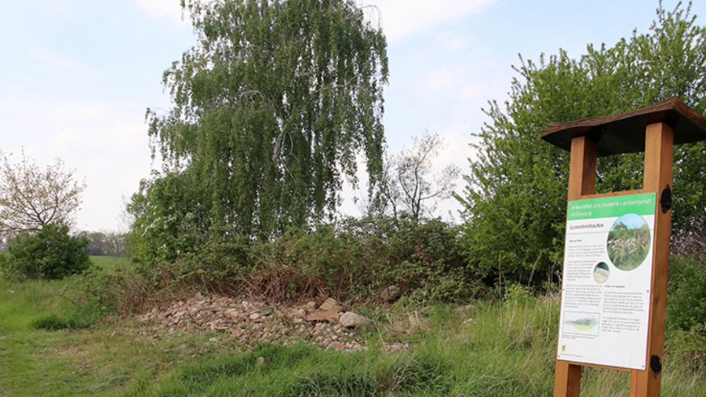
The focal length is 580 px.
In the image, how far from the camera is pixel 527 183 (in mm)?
9547

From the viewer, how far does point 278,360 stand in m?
5.46

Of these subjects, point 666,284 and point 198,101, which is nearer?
point 666,284

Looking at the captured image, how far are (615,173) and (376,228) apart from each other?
14.8 ft

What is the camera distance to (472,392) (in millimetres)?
4387

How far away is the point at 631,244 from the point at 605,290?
310 millimetres

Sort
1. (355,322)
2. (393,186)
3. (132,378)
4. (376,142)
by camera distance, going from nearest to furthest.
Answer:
(132,378) < (355,322) < (376,142) < (393,186)

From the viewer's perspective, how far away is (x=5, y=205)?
19.3m

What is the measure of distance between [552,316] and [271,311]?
4.26 meters

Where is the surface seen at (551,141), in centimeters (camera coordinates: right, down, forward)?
(143, -41, 421)

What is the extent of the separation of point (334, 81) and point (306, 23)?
1934 millimetres

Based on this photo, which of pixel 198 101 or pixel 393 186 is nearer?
pixel 198 101

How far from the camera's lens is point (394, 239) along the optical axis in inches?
428

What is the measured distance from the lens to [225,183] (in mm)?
15320

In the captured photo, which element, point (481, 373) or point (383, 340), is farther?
point (383, 340)

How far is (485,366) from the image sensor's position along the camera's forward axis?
15.8ft

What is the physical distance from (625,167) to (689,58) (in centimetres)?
280

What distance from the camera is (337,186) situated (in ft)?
55.2

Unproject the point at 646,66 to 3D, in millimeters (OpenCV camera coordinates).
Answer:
(5181, -2331, 10242)

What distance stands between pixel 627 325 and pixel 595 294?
258mm

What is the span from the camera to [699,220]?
31.1 feet

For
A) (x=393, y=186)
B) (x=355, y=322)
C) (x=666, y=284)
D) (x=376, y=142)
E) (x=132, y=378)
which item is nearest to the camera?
(x=666, y=284)

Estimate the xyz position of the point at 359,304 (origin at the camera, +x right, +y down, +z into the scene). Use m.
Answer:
(0.11, 1.73, 9.55)
